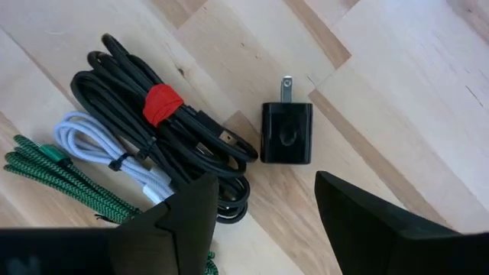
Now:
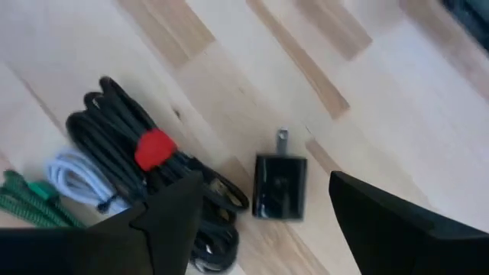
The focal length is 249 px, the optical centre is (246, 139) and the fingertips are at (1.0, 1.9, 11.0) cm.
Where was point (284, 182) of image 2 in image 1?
[290, 129]
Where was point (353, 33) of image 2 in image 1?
out of view
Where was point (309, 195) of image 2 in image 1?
[314, 140]
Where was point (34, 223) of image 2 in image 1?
[50, 184]
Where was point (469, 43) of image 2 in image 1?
out of view
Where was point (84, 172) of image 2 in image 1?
[94, 133]
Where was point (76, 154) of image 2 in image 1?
[84, 116]
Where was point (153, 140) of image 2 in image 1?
[161, 96]
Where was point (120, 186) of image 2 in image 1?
[130, 144]
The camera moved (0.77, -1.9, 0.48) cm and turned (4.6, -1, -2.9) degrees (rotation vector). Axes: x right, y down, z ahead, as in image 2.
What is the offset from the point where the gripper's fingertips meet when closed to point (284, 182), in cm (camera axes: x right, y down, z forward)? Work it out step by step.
In image 1: (290, 129)
Lens distortion: small
Corrected for the turn = (290, 129) rotated by (-4.6, 1, 2.9) degrees = (294, 151)
Disparity in y = 151 - 182 = -31 px
Pixels from centre = 151 - 139 = 12 px
Depth = (focal length * move down - pixels from centre * move ahead) / disparity = (249 * (-1.9) - 12 * 0.48) / (-31) = (-473.1 - 5.76) / (-31) = -478.86 / (-31) = 15.4 cm
Right of the camera = (x - centre x) * depth / focal length = (284 - 246) * 15.4 / 249 = 2.4 cm
Down from the camera = (y - centre y) * depth / focal length = (182 - 139) * 15.4 / 249 = 2.7 cm
From the fingertips = (right, down, depth) - fingertips = (2.4, 2.7, 15.4) - (1.0, 1.9, 11.0) = (1.4, 0.8, 4.4) cm
Between the fingers? no
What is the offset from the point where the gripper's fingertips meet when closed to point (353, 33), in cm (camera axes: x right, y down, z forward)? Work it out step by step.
In image 1: out of view, so can't triangulate
Depth by eye ≈ 17.8 cm
Right of the camera ≈ 7.8 cm
Down from the camera ≈ -7.7 cm
From the fingertips = (right, down, depth) - fingertips = (7.8, -7.7, 17.8) - (1.0, 1.9, 11.0) = (6.8, -9.6, 6.8) cm
Between the fingers? no
